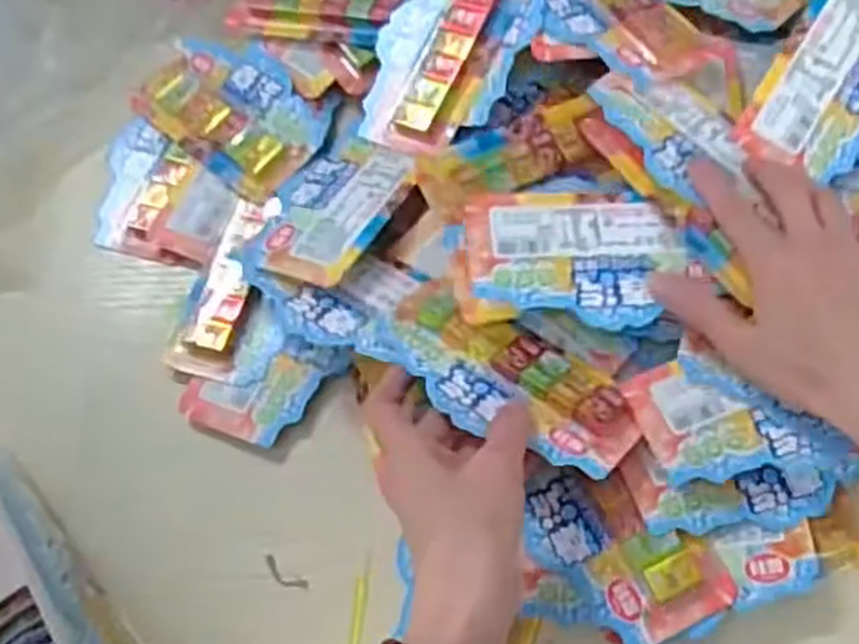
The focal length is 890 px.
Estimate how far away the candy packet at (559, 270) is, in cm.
46.3
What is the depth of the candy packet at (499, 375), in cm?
44.7
